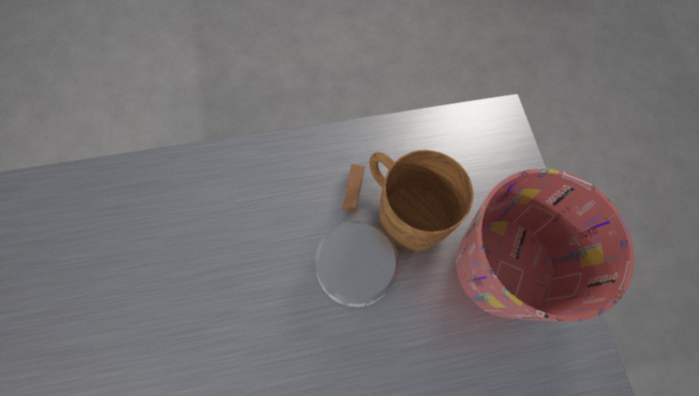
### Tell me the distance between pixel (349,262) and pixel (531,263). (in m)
0.202

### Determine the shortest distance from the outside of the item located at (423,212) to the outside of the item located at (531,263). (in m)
0.006

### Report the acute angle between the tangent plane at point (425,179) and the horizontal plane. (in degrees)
85

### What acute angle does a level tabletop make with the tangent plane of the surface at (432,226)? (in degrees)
0

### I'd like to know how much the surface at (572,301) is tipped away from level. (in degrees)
84

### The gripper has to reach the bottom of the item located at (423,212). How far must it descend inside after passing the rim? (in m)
0.083

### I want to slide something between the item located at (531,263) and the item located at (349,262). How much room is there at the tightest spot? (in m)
0.063

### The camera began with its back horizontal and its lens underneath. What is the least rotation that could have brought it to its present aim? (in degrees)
21

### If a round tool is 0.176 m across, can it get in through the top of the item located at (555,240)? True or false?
false

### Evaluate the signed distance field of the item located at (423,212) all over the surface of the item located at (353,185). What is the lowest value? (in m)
0.012

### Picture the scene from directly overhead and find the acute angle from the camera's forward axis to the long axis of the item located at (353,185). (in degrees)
7

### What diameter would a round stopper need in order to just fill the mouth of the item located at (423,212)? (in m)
0.081

